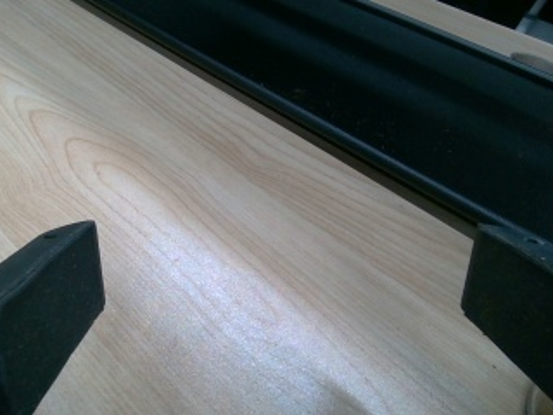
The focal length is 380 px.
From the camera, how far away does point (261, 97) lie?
1.057 feet

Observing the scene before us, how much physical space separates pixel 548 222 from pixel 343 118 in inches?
6.40

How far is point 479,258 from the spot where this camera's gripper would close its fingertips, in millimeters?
52

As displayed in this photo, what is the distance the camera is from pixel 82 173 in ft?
0.766

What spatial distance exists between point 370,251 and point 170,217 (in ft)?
0.419

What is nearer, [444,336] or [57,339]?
[57,339]

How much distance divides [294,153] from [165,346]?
0.566 feet

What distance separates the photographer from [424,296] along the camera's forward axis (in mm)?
229

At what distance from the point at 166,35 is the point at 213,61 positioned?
60mm

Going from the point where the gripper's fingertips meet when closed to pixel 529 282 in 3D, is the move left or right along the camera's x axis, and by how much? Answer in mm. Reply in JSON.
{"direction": "right", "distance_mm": 52}

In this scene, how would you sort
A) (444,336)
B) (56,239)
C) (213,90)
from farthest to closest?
1. (213,90)
2. (444,336)
3. (56,239)

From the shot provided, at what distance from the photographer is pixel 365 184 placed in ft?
0.939

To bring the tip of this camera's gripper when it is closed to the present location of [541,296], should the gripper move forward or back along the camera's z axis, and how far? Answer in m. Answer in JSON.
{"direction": "back", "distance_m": 0.034}

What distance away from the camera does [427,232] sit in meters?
0.265

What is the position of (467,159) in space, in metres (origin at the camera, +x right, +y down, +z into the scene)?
(0.149, -0.037, 0.306)

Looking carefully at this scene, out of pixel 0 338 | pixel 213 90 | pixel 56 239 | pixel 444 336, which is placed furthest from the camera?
pixel 213 90

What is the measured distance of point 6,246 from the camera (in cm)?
19.3

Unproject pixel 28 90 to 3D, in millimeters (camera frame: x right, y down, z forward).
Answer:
(-194, -91, 278)

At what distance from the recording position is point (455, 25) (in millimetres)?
547

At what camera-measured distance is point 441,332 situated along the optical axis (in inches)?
8.44

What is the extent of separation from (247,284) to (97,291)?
123 millimetres

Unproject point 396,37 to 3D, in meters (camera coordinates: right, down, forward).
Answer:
(0.139, -0.199, 0.449)

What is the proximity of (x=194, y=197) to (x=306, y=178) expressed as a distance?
8.4 centimetres

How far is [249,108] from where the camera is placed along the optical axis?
31.9 centimetres

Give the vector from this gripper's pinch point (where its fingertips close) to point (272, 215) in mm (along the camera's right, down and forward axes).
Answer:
(-4, -4, 132)

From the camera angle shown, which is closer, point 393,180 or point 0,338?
point 0,338
